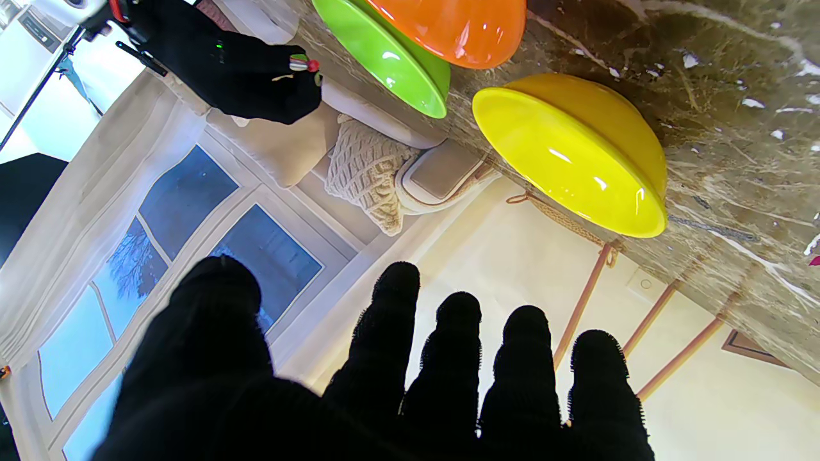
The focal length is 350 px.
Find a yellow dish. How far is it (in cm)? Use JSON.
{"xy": [607, 173], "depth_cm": 25.3}
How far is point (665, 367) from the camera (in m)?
0.464
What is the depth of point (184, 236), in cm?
70.4
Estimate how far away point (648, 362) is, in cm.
46.9
